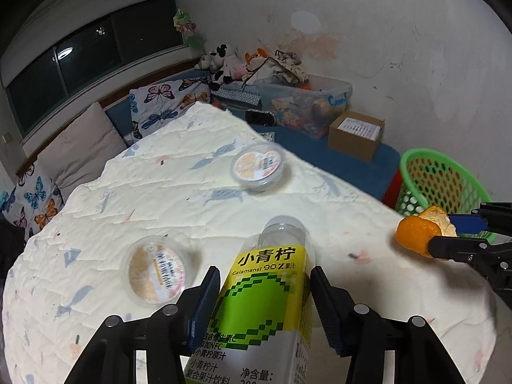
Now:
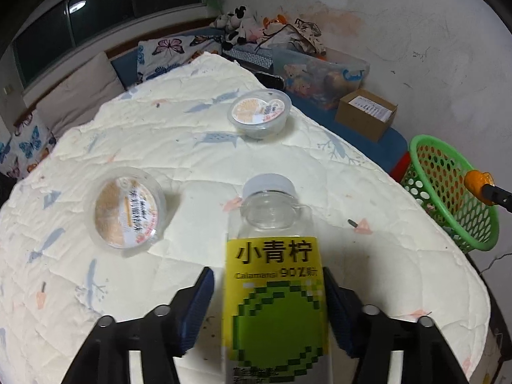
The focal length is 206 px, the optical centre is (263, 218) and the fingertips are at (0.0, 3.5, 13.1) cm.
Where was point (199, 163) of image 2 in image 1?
[212, 220]
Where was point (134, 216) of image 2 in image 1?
[164, 275]
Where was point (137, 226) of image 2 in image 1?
[168, 283]
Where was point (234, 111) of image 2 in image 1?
[235, 168]
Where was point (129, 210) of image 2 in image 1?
[158, 270]
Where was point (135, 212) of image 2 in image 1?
[165, 272]
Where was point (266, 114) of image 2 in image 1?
[265, 168]
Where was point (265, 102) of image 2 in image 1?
[262, 155]
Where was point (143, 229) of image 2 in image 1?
[174, 286]
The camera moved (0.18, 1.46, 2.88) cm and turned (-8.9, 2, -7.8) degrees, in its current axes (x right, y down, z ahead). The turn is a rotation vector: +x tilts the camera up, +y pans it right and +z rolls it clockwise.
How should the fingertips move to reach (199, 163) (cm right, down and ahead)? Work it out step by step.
Same point in image 1: (212, 220)
Lens distortion: too large to triangulate
Depth ≈ 19.8 cm
Right of the camera ≈ -6.6 cm
Down from the camera ≈ -5.6 cm
From the fingertips = (right, down, depth) - fingertips = (-6.6, -5.6, 19.8) - (0.0, 3.5, 13.1) = (-6.6, -9.1, 6.7) cm
Is that point where the fingertips would close? no
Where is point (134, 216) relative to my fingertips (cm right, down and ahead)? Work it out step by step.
Same point in image 1: (164, 275)
Lens distortion: too large to triangulate
Depth ≈ 14.3 cm
Right of the camera ≈ -10.4 cm
Down from the camera ≈ -0.2 cm
From the fingertips = (right, down, depth) - fingertips = (-10.4, -0.2, 14.3) - (0.0, 3.5, 13.1) = (-10.4, -3.7, 1.2) cm
Is that point where the fingertips would close? no
